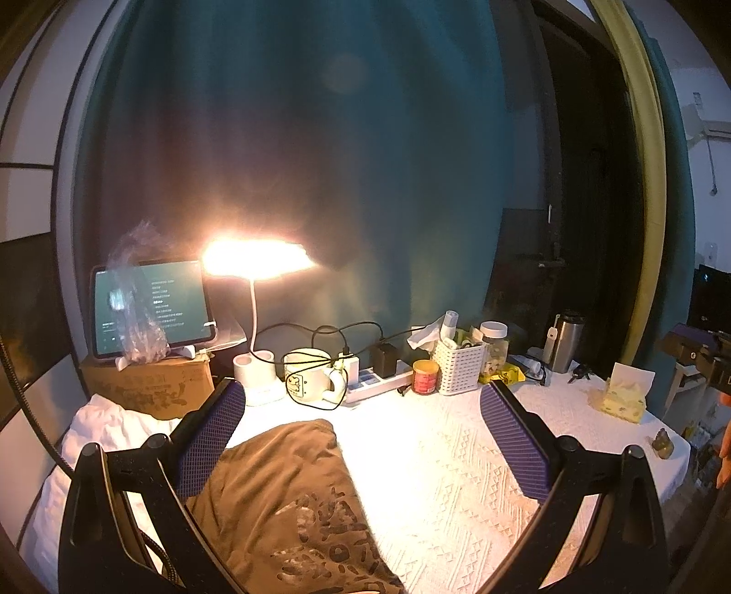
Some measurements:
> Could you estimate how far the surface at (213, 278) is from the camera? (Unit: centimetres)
48.0 centimetres.
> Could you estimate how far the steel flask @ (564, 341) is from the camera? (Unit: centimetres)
58.8 centimetres.
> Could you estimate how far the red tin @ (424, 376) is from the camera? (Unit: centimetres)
56.6 centimetres.
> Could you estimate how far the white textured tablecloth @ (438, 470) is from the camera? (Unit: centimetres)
36.8 centimetres.
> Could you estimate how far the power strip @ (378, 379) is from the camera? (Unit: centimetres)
58.9 centimetres.
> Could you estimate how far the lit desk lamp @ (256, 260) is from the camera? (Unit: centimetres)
38.3 centimetres.
